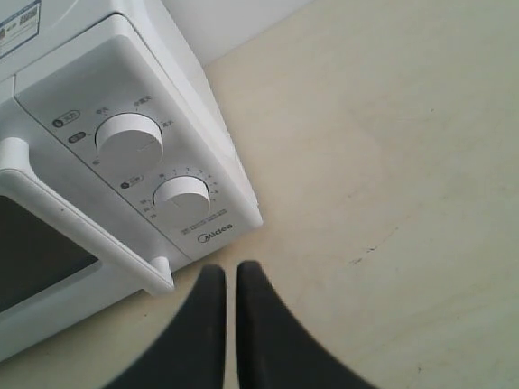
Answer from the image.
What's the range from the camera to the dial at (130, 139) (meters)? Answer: Approximately 0.296 meters.
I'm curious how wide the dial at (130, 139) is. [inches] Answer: roughly 1.7 inches
